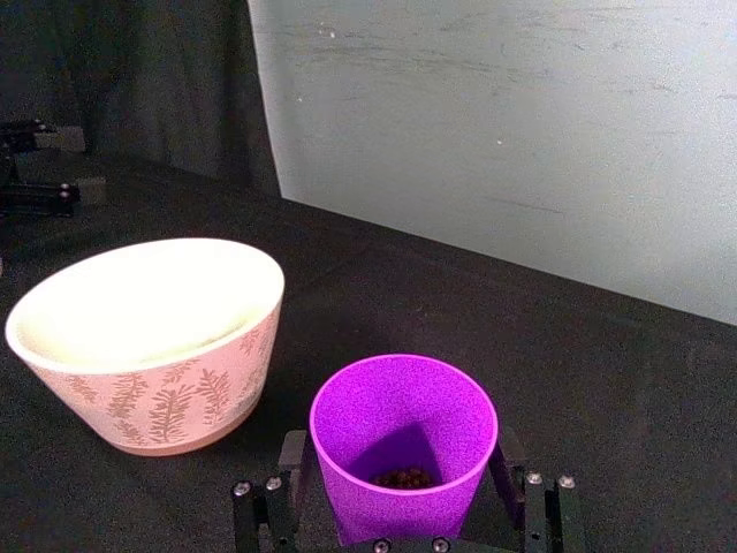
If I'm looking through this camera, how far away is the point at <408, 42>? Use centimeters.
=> It's roughly 71.3 cm from the lens.
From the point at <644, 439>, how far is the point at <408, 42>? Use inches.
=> 25.9 in
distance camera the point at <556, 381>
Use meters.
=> That's 0.295 m.
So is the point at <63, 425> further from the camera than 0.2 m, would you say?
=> yes
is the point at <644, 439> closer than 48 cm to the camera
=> yes
